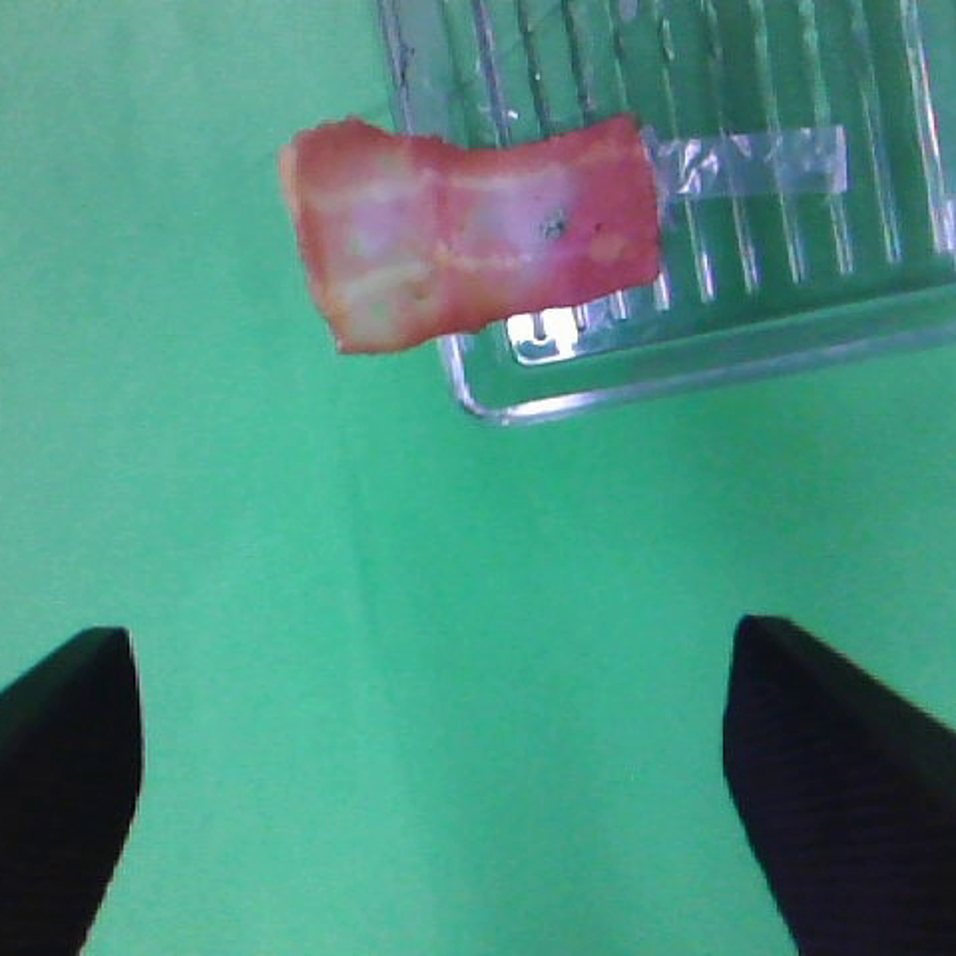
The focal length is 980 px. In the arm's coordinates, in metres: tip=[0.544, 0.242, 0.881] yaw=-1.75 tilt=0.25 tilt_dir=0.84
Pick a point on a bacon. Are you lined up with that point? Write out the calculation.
Bacon: pixel (429, 238)
Spot straight below the gripper: (537, 429)
Error right in the picture ≈ -0.020 m
Error up in the picture ≈ 0.052 m
Picture right, in the arm's axes = (cos(yaw), sin(yaw)) = (cos(-1.75), sin(-1.75)) = (-0.178, -0.984)
Picture up, in the arm's axes = (-sin(yaw), cos(yaw)) = (0.984, -0.178)
Move = error right × picture right + error up × picture up = -0.020 × (-0.178, -0.984) + 0.052 × (0.984, -0.178) = (0.055, 0.010) m
Target = tip + move = (0.544, 0.242) + (0.055, 0.010) = (0.599, 0.252) m
Length of the move = √(0.055² + 0.010²) = 0.056 m
Lined up (within 0.02 m)? 0.056 ≥ 0.02, so no
